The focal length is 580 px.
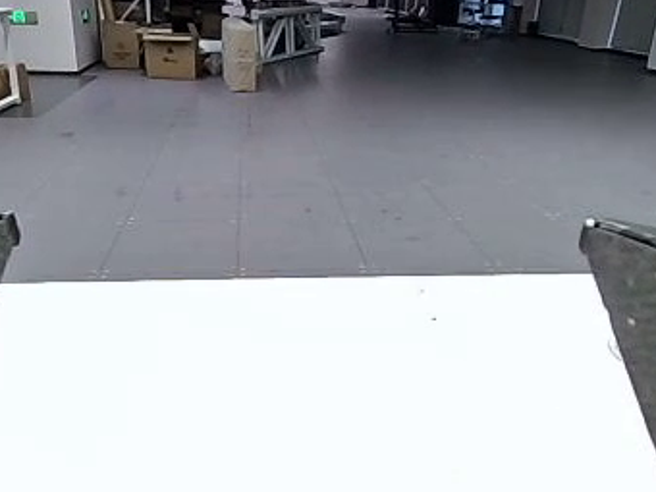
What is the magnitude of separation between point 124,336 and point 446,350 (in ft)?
0.884

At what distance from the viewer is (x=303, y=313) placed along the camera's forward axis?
53.4 cm

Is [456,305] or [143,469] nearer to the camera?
[143,469]

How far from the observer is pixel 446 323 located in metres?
0.533

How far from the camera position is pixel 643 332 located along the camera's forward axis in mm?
82

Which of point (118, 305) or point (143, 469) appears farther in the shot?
point (118, 305)

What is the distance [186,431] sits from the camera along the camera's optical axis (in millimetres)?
401

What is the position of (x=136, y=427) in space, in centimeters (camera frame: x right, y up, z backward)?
(-13.0, -12.2, -40.2)

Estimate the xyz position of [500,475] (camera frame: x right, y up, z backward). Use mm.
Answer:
(108, -143, -382)

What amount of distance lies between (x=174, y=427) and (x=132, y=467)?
0.127 feet

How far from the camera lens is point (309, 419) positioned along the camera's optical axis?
1.365ft

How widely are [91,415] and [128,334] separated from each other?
0.095 meters

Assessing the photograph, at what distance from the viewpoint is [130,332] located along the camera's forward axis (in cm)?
49.7

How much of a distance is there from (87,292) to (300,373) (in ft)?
0.755

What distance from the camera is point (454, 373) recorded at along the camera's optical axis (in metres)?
0.471

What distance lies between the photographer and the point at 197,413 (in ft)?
1.366

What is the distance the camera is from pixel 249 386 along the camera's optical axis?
1.458ft

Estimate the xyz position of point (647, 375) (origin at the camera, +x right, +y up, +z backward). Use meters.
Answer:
(0.043, -0.017, -0.081)

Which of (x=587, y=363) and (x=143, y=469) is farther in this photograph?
(x=587, y=363)

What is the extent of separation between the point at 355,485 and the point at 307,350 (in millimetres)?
137

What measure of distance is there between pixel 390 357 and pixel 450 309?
9.8 centimetres
